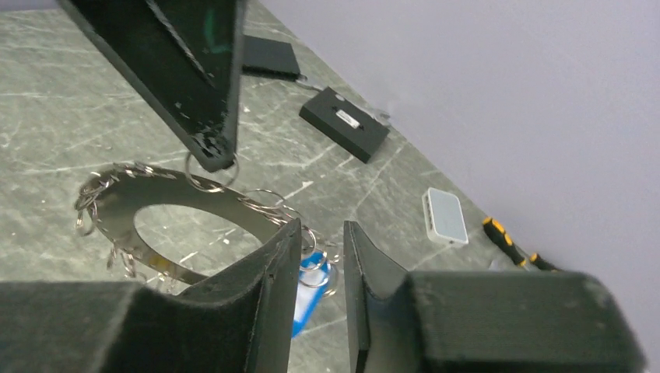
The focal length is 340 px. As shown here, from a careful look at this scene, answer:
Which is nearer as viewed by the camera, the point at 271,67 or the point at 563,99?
the point at 563,99

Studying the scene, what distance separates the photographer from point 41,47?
1.662 ft

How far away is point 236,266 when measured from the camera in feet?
0.30

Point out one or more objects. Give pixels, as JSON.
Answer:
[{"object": "blue-tagged key", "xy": [311, 291]}]

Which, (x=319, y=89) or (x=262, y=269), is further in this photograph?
(x=319, y=89)

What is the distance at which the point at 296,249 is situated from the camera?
13.5cm

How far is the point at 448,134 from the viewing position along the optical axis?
67.2 centimetres

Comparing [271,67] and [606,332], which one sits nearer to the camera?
[606,332]

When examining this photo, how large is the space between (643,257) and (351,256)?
0.67 metres

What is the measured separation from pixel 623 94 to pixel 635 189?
150 millimetres

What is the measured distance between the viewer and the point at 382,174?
634mm

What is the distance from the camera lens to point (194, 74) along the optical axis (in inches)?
5.32

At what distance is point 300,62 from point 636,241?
701mm

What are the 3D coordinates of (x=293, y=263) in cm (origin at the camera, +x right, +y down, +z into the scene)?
(-1.6, 2.9, 12.6)

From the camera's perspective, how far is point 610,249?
567 mm

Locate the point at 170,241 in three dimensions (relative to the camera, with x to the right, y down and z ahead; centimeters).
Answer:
(-20.3, 6.9, 41.3)

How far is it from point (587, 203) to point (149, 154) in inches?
27.31

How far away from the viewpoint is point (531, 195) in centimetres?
61.6
